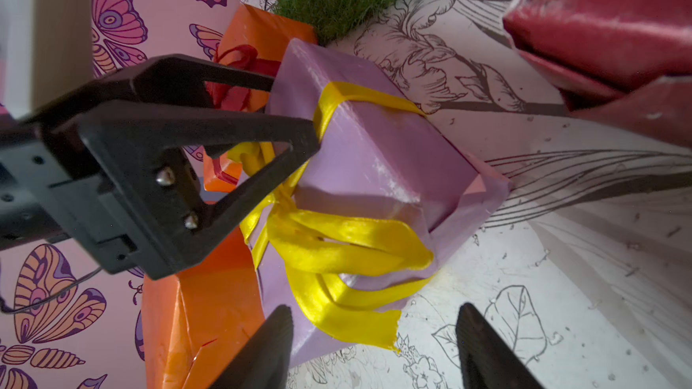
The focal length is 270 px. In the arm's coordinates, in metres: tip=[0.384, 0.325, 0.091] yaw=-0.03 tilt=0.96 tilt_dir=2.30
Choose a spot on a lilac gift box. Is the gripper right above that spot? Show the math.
Lilac gift box: pixel (381, 153)
Going straight down, the gripper lands at: (475, 283)
Offset right in the picture ≈ 0.001 m
Offset up in the picture ≈ 0.057 m
Picture right, in the arm's axes = (cos(yaw), sin(yaw)) = (cos(-0.03), sin(-0.03)) = (1.000, -0.030)
Picture up, in the arm's axes = (-sin(yaw), cos(yaw)) = (0.030, 1.000)
Move = offset right × picture right + offset up × picture up = 0.001 × (1.000, -0.030) + 0.057 × (0.030, 1.000) = (0.003, 0.057) m
New position = tip + move = (0.384, 0.325) + (0.003, 0.057) = (0.387, 0.382) m
Length of the move = √(0.003² + 0.057²) = 0.057 m
Lined up (within 0.02 m)? 0.057 ≥ 0.02, so no
